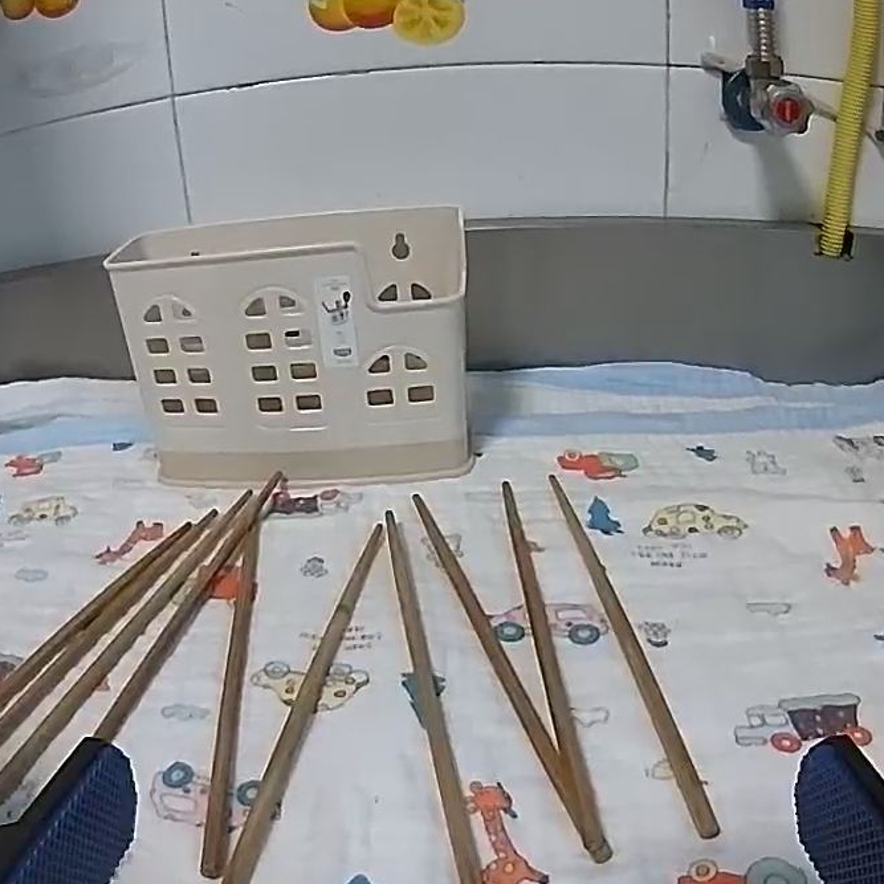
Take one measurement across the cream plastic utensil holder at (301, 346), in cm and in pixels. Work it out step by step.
Physical span ≈ 15.8 cm
Edges: (282, 217), (299, 486)
Span in pixels = √((299 - 282)² + (486 - 217)²) = 270 px
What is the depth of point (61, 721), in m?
0.319
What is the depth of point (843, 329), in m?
0.541
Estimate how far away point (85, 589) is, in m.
0.396
